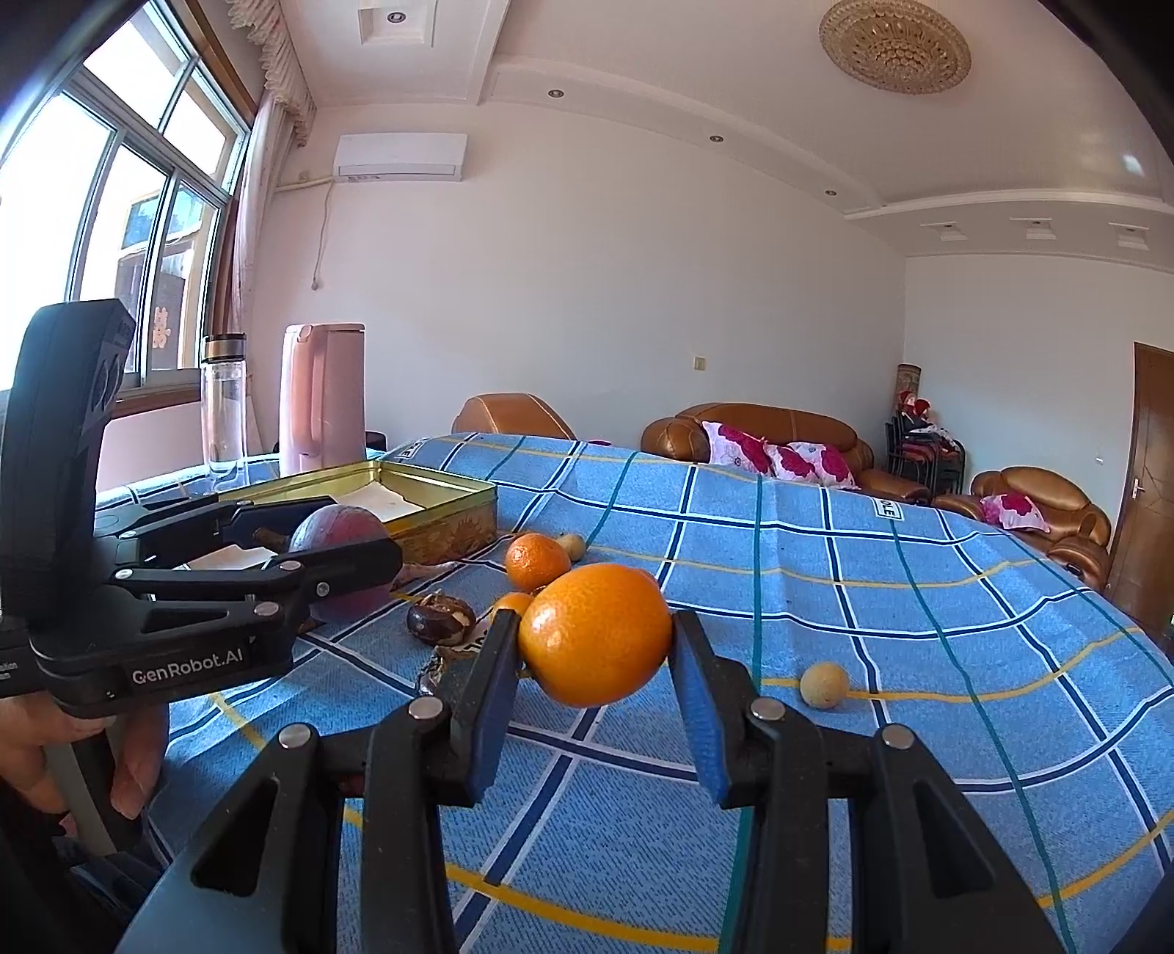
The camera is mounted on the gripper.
<question>To shift a digital zoom from framing the orange at <596, 634> to framing the purple fruit at <336, 525>, which horizontal direction must the view pan in the image, right or left?
[1] left [2] right</question>
<answer>[1]</answer>
<question>If the image were rotated by 180 degrees, would the purple fruit at <336, 525> lie to the left or right of the small pale round fruit at <825, 680>?
[1] right [2] left</question>
<answer>[1]</answer>
<question>Which way do you tap the orange at <596, 634>, left or right in this view, to open the gap between it and the small pale round fruit at <825, 680>?
[1] left [2] right</question>
<answer>[1]</answer>
<question>Would the orange at <596, 634> need a longer hook than the small pale round fruit at <825, 680> to pull it in to the camera?
[1] no [2] yes</question>
<answer>[1]</answer>
<question>If this photo were flipped upside down, would the purple fruit at <336, 525> appear below the small pale round fruit at <825, 680>?
[1] no [2] yes</question>
<answer>[2]</answer>
